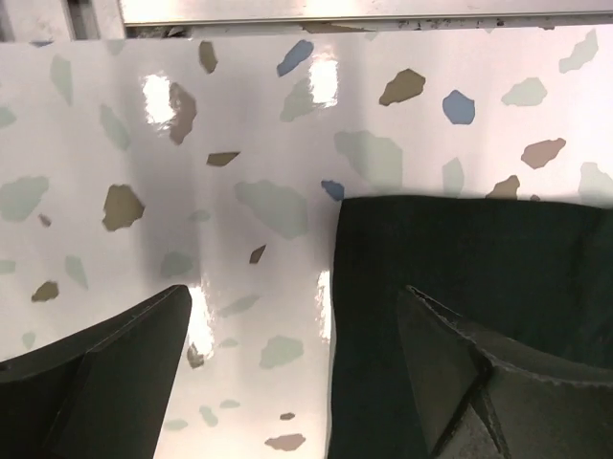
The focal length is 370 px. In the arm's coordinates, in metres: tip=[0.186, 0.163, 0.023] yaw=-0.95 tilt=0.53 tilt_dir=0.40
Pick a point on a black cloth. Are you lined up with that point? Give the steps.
Black cloth: pixel (520, 267)
Spot straight below the gripper: (288, 276)
Gap right in the picture ≈ 0.112 m
Gap up in the picture ≈ -0.001 m
Picture right, in the arm's axes = (cos(yaw), sin(yaw)) = (cos(-0.95), sin(-0.95)) = (0.582, -0.813)
Picture up, in the arm's axes = (-sin(yaw), cos(yaw)) = (0.813, 0.582)
Move = gap right * picture right + gap up * picture up = 0.112 * (0.582, -0.813) + (-0.001) * (0.813, 0.582) = (0.064, -0.092) m
Goal = tip + move = (0.186, 0.163) + (0.064, -0.092) = (0.250, 0.071) m
Distance to move = sqrt(0.064^2 + (-0.092)^2) = 0.112 m
Lined up (within 0.02 m)? 0.112 >= 0.02, so no
